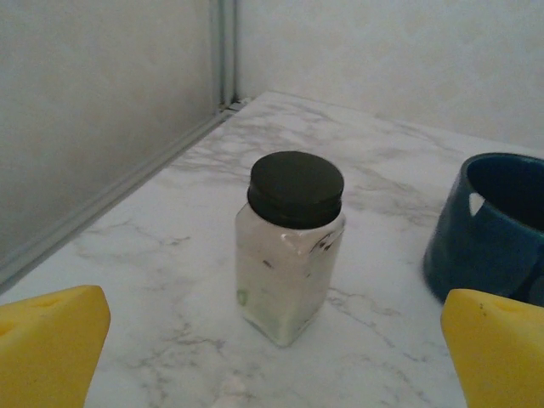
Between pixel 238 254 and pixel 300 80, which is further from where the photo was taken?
pixel 300 80

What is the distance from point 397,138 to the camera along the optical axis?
1.377 feet

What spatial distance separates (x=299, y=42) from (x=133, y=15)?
0.226 m

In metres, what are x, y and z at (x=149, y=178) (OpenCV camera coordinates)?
(-0.120, -0.023, 0.328)

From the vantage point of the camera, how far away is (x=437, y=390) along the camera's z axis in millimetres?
181

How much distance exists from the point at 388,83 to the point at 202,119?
0.889 ft

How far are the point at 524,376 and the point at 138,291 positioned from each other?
0.207 meters

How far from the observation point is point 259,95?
1.661 ft

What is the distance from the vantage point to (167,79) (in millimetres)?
412

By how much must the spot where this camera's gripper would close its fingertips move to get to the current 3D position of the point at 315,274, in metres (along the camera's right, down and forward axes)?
(0.021, 0.005, 0.066)

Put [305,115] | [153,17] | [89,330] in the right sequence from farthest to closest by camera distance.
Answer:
[305,115], [153,17], [89,330]

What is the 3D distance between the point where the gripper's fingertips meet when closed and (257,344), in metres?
0.114

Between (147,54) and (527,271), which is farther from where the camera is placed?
(147,54)

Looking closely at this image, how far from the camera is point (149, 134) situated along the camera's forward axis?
1.319 ft

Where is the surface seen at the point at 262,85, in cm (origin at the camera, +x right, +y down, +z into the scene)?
(-1.4, -18.6, 52.6)

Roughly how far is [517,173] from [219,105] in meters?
0.416

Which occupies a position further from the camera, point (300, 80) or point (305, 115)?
point (300, 80)

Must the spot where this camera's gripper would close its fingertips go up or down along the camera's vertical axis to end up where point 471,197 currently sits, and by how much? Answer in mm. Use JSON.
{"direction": "up", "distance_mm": 32}

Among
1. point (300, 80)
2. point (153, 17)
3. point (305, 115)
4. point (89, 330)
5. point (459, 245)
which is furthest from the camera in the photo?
point (300, 80)

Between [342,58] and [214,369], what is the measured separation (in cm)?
41.9

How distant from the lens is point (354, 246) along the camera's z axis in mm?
264

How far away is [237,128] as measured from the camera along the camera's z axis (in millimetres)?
414

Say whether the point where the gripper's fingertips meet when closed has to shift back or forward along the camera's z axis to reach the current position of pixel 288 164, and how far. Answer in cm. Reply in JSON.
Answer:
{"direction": "forward", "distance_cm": 5.8}

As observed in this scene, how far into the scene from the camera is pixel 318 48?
462 mm

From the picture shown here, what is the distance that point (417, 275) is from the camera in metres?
0.245

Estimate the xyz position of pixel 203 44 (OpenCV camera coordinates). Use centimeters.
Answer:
(-9.4, -22.1, 46.3)

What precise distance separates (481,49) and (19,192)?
0.501m
